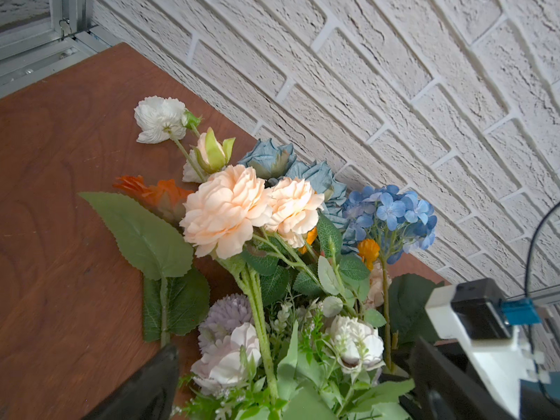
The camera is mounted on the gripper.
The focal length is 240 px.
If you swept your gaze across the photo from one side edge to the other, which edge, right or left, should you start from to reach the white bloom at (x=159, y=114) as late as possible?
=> right
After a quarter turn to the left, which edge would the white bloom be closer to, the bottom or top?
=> bottom
